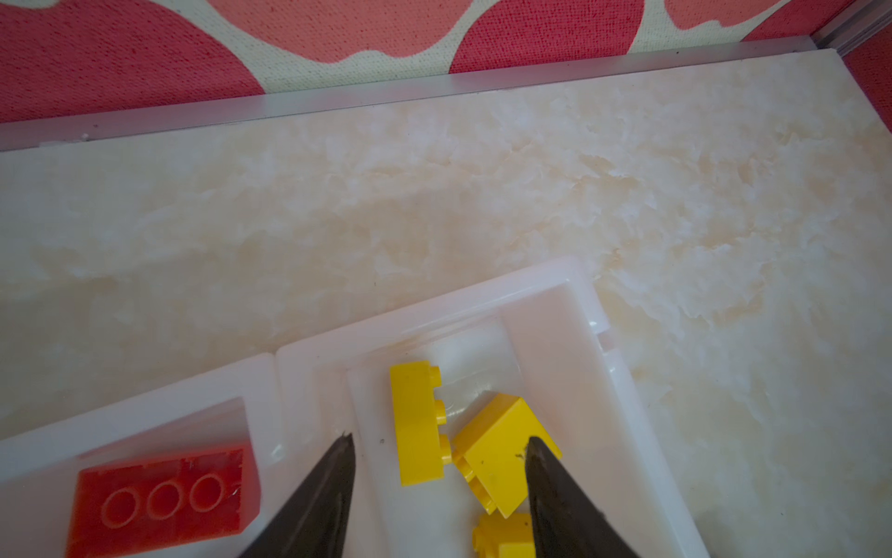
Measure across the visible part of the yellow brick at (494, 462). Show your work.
Actual span ≈ 4.5 cm
Endpoints: (470, 487), (538, 420)
Apparent span = √((538 − 470)² + (487 − 420)²) = 95 px
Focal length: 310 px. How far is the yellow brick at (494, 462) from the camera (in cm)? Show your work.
Distance = focal length × actual span ÷ apparent span = 310 × 4.5 ÷ 95 = 14.7 cm
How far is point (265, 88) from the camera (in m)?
0.241
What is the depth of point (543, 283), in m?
0.124
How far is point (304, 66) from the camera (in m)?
0.235
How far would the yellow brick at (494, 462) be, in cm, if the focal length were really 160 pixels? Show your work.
Distance = focal length × actual span ÷ apparent span = 160 × 4.5 ÷ 95 = 7.6 cm
